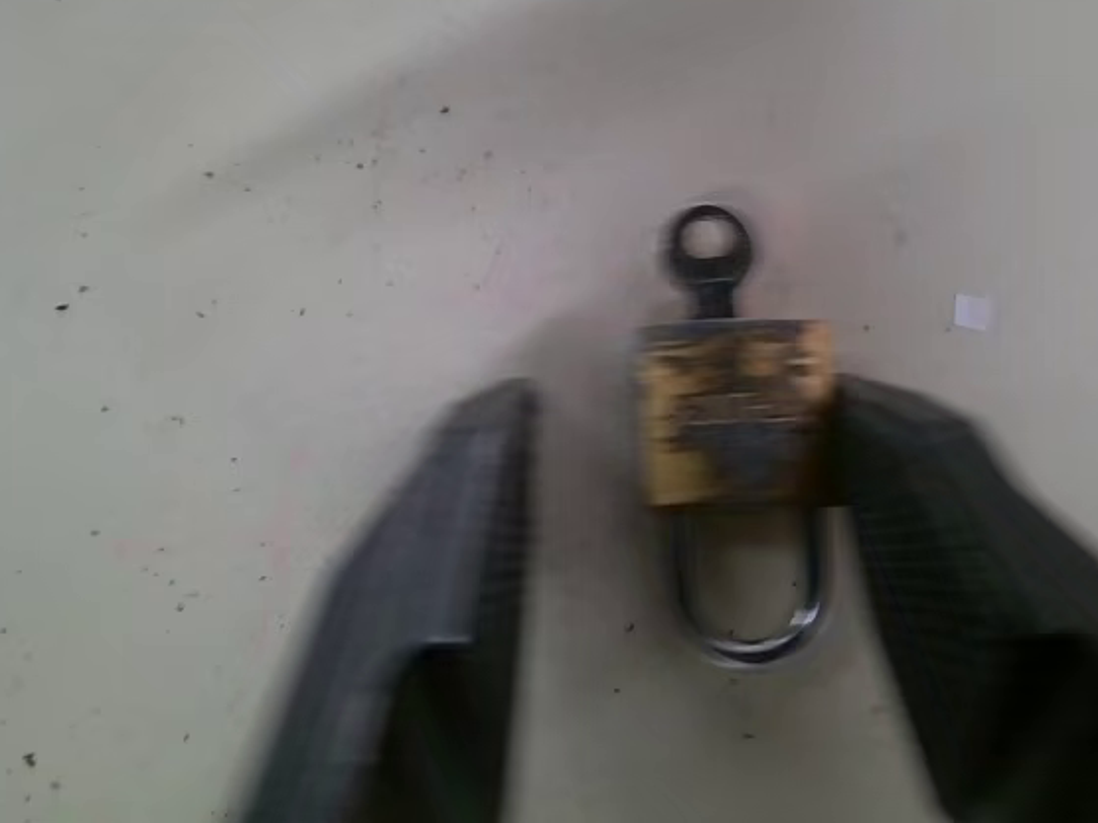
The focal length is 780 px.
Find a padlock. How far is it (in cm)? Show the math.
Pixel: (735, 389)
Edge pixels: (735, 216), (735, 666)
Span in pixels = 666 - 216 = 450 px
Physical span ≈ 5.9 cm
Distance = focal length × physical span / span in pixels = 780 × 5.9 / 450 = 10.2 cm
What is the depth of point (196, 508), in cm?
10.6
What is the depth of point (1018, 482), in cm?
7.4
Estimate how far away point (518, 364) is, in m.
0.11
